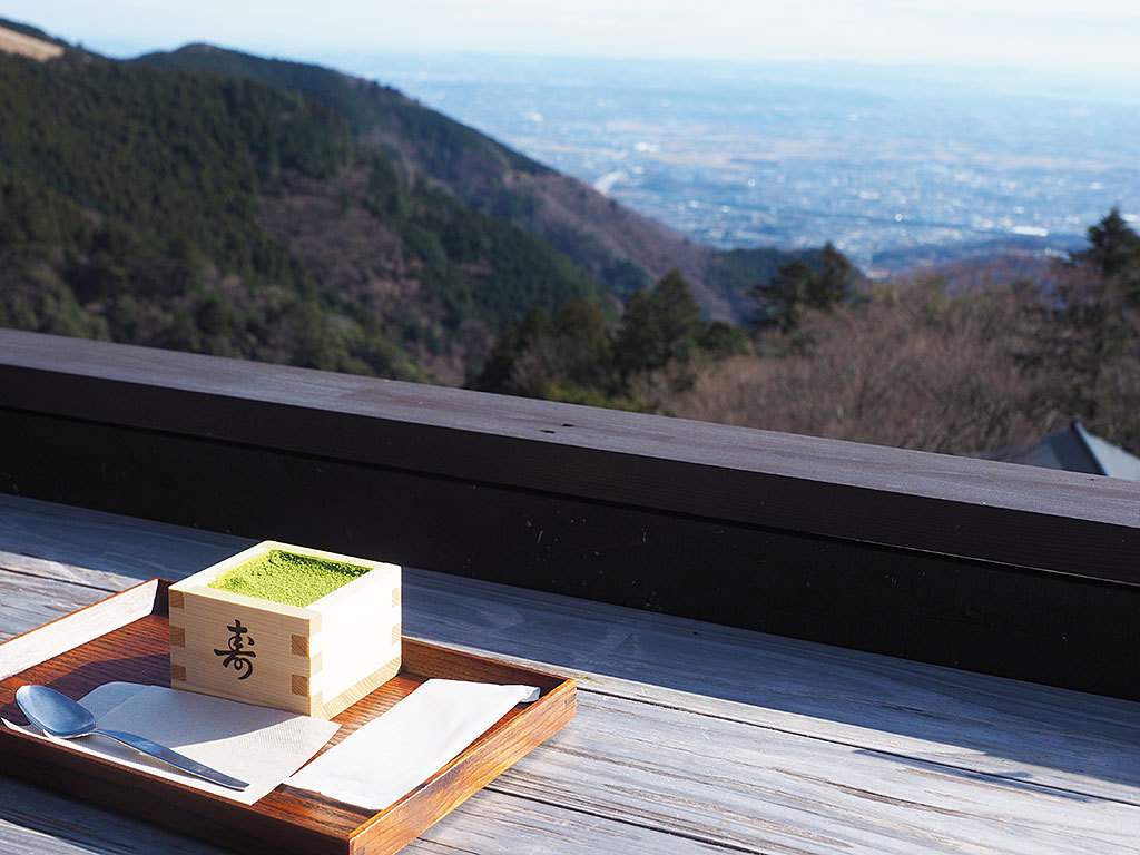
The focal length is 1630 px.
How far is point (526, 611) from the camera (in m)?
1.07
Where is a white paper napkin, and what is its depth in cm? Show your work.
Position in the image: (410, 742)
Edges: (302, 789), (532, 686)
Span in pixels = sqrt((532 - 302)**2 + (789 - 686)**2) = 252 px
Real span ~ 12.1 cm
Distance = focal length * real span / span in pixels = 1630 * 12.1 / 252 = 78.3 cm
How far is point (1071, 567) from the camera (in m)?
0.94
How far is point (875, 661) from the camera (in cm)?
100.9
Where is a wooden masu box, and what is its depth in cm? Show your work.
Position in the image: (286, 638)
Edges: (170, 641), (397, 636)
Span in pixels = sqrt((397 - 170)**2 + (641 - 636)**2) = 227 px
Real span ~ 11.2 cm
Distance = focal length * real span / span in pixels = 1630 * 11.2 / 227 = 80.4 cm
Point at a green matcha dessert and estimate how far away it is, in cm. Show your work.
Position in the image: (286, 577)
Edges: (209, 582), (367, 571)
Span in pixels = sqrt((367 - 209)**2 + (582 - 571)**2) = 158 px
Real span ~ 7.9 cm
Distance = focal length * real span / span in pixels = 1630 * 7.9 / 158 = 81.5 cm
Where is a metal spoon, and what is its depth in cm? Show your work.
Position in the image: (82, 724)
Edges: (16, 697), (244, 788)
Span in pixels = sqrt((244 - 16)**2 + (788 - 697)**2) = 245 px
Real span ~ 11.8 cm
Distance = focal length * real span / span in pixels = 1630 * 11.8 / 245 = 78.5 cm
